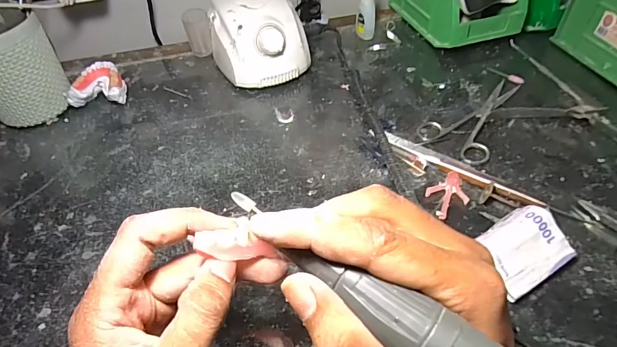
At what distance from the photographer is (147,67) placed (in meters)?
0.525

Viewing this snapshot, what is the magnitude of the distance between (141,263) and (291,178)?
8.41 inches

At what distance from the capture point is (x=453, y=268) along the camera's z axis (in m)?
0.152

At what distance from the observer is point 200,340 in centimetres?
16.1

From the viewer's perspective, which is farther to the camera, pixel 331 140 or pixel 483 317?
pixel 331 140

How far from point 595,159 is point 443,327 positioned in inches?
13.39

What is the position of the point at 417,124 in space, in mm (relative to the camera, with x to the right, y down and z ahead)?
(116, -52, 428)

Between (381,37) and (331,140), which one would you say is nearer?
(331,140)

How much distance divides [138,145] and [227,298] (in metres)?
0.300

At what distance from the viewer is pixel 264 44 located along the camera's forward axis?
44.3cm

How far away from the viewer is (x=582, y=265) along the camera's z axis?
314 mm

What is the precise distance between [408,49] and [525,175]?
240 millimetres

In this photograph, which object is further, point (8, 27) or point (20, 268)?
point (8, 27)

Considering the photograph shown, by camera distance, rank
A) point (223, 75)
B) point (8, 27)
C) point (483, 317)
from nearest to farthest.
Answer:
point (483, 317), point (8, 27), point (223, 75)

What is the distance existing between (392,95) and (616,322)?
290mm

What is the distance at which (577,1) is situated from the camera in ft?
1.613

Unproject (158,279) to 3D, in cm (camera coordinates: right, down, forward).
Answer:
(-7.7, 5.4, 19.6)

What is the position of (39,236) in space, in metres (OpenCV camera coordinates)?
(-0.242, 0.057, 0.339)

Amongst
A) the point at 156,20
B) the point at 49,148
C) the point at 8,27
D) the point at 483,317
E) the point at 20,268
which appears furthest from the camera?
the point at 156,20

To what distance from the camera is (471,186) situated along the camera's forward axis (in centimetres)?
36.8

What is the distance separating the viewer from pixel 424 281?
0.150m

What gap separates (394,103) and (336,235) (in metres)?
0.330

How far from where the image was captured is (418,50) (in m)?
0.531
